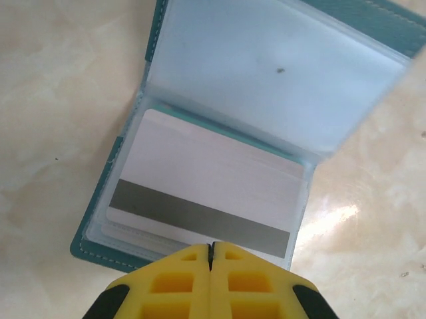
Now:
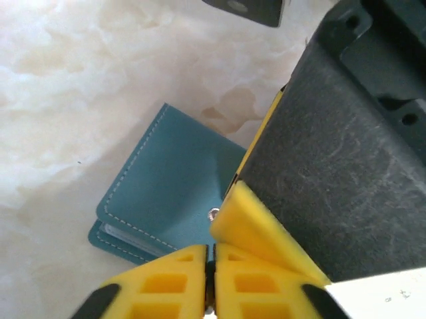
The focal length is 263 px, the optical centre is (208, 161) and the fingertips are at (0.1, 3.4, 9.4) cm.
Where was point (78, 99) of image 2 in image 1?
[43, 85]
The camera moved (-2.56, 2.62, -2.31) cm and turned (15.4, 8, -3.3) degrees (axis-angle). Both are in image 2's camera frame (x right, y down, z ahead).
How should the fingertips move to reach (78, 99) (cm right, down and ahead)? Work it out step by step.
In image 1: (43, 85)
Lens distortion: small
Corrected for the turn = (43, 85) rotated by (-15.4, -8, 3.3) degrees = (-1, 143)
Shift in x = -1 - 78 = -79 px
Pixels from centre = -1 - 208 = -209 px
Depth = (focal length * move right - pixels from centre * move ahead) / shift = (263 * (-2.56) - (-209) * (-2.31)) / (-79) = (-673.28 - 482.79) / (-79) = -1156.07 / (-79) = 14.6 cm
Right of the camera = (x - centre x) * depth / focal length = (78 - 208) * 14.6 / 263 = -7.2 cm
Down from the camera = (y - centre y) * depth / focal length = (99 - 161) * 14.6 / 263 = -3.4 cm
Offset = (right, down, depth) - fingertips = (-7.2, -3.4, 14.6) - (0.1, 3.4, 9.4) = (-7.3, -6.8, 5.2) cm
Between the fingers? no
